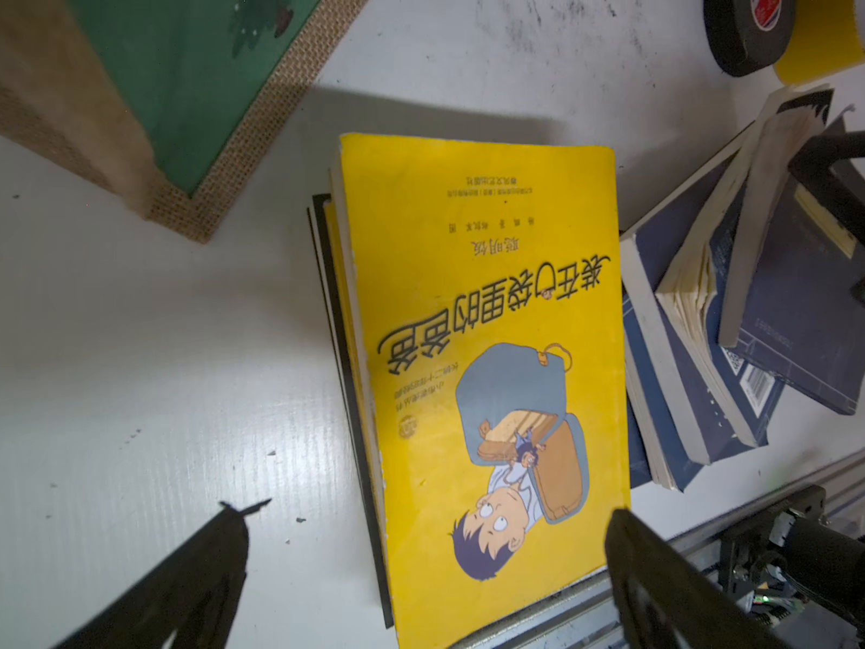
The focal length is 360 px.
**Question:** How far to the left or right of where the gripper is pointing is the yellow tape roll located at (841, 30)?
A. 0.311 metres left
B. 0.311 metres right
**Answer:** B.

**Question:** What is the forward (approach-axis) distance from the jaw tips to the yellow tape roll located at (841, 30)?
A. 0.272 metres
B. 0.114 metres
C. 0.176 metres
**Answer:** A.

**Question:** Is the black tape roll located at (747, 25) right of the gripper or left of it?
A. left
B. right
**Answer:** B.

**Question:** How far to go forward till I'm level with the black tape roll located at (747, 25)?
A. 0.114 metres
B. 0.261 metres
C. 0.172 metres
D. 0.075 metres
**Answer:** B.

